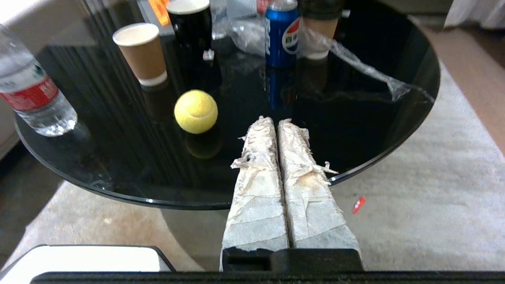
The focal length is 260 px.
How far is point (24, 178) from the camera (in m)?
0.912
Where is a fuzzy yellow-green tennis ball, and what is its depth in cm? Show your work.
Pixel: (195, 109)
Opposite edges: (174, 111), (217, 111)
Apparent size = 217 - 174 = 43 px
Actual size ≈ 6.4 cm
Depth = focal length · actual size / apparent size = 260 · 6.4 / 43 = 38.7 cm
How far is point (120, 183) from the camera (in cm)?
35.5
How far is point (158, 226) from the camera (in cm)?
76.3
